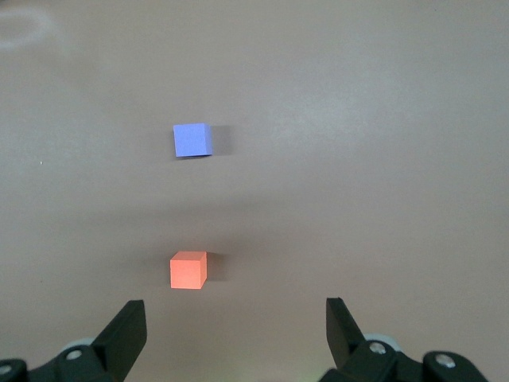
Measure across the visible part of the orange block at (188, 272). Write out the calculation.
Real span: about 7.6 cm
Opposite edges: (188, 251), (188, 288)
Span in pixels = 288 - 251 = 37 px
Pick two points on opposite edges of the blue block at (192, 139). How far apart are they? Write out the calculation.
Real span: about 5.8 cm
Opposite edges: (192, 124), (194, 155)
Span in pixels = sqrt((194 - 192)^2 + (155 - 124)^2) = 31 px
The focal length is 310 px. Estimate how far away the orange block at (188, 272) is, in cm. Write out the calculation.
Distance from the camera = focal length * real span / span in pixels = 310 * 7.6 / 37 = 63.7 cm
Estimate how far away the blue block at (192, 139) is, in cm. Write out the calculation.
Distance from the camera = focal length * real span / span in pixels = 310 * 5.8 / 31 = 58.0 cm
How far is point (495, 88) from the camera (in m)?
0.59
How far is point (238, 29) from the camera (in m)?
0.60
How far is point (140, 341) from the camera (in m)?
0.14
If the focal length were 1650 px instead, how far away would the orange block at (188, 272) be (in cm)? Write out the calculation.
Distance from the camera = focal length * real span / span in pixels = 1650 * 7.6 / 37 = 338.9 cm
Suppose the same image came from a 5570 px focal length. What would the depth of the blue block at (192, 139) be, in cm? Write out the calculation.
Distance from the camera = focal length * real span / span in pixels = 5570 * 5.8 / 31 = 1042.1 cm
